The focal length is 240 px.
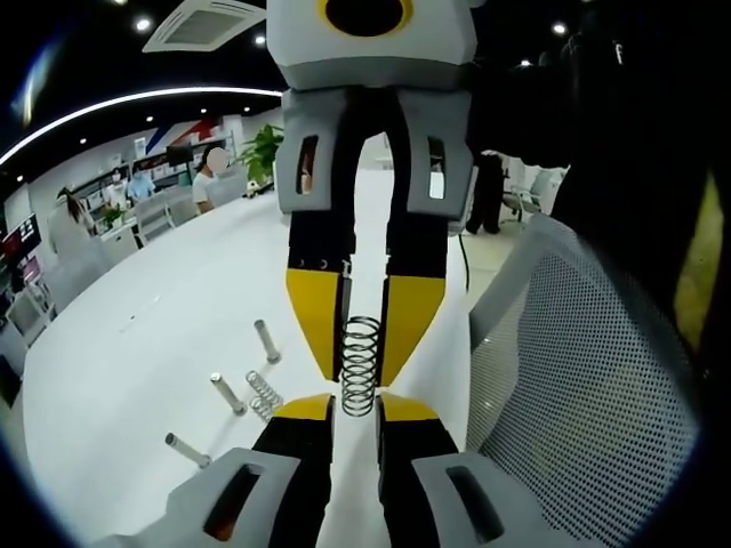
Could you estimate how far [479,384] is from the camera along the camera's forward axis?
0.782 ft

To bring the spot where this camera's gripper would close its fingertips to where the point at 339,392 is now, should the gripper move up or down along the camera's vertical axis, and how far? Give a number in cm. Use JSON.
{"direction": "down", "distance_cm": 4.9}

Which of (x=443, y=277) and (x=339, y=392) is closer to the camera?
(x=443, y=277)

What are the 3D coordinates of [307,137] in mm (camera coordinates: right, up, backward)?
(-22, 61, -86)

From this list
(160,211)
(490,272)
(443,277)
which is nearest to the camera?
(443,277)

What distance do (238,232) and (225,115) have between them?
6253 millimetres

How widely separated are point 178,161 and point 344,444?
170.12 inches

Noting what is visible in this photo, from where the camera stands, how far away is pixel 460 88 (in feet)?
0.24

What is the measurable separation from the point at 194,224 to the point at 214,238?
0.37 m

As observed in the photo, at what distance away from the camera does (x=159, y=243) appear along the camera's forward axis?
733 millimetres

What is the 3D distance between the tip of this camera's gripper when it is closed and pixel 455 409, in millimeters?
133

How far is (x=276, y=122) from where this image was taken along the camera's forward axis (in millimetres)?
4898

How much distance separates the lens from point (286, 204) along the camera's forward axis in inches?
3.49

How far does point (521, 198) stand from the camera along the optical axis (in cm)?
226.4

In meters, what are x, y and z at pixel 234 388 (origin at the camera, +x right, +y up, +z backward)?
(-0.139, -0.116, -0.224)

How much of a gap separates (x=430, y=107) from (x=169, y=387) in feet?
1.19

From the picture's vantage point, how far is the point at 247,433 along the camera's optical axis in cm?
18.0

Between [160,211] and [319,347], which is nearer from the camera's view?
[319,347]

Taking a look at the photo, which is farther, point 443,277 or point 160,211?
point 160,211

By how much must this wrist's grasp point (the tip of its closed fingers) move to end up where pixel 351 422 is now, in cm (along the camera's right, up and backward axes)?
(-1.2, -6.8, -7.9)

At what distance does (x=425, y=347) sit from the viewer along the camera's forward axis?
0.27 m

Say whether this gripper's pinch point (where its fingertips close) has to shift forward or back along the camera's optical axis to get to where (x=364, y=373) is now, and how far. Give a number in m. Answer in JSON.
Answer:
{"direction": "back", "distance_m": 0.019}

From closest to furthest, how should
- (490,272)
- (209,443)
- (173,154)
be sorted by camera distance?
(209,443) → (490,272) → (173,154)

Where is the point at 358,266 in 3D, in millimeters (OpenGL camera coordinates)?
(-4, 32, -439)

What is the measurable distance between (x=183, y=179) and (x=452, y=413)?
14.489 feet

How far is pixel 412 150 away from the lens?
82mm

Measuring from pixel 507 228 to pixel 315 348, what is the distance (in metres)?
3.23
